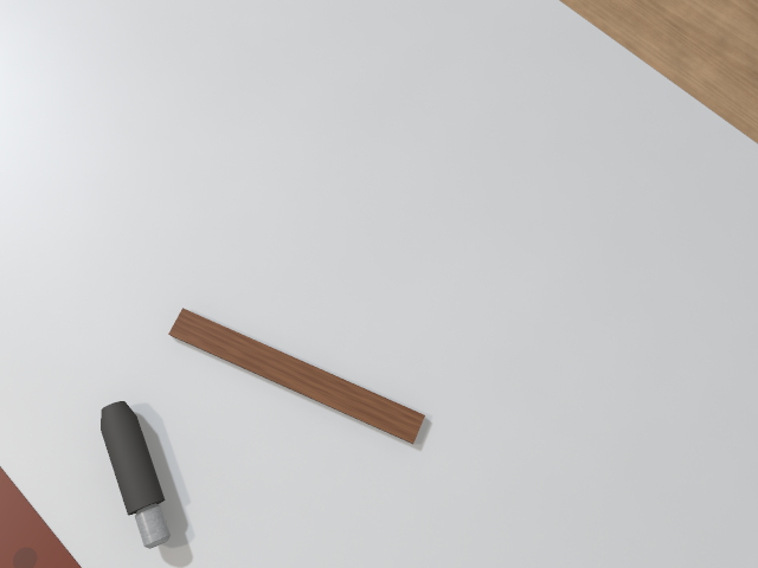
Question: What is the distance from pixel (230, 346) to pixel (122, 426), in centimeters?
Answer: 5

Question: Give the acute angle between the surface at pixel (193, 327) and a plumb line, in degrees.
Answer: 90

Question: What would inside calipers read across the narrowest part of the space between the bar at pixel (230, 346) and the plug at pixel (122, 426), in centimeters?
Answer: 3

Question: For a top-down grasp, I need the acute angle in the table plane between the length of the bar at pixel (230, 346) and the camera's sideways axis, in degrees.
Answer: 24

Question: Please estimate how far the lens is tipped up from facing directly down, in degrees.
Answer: 17

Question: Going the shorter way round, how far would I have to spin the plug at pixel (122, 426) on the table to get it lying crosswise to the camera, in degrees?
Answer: 66

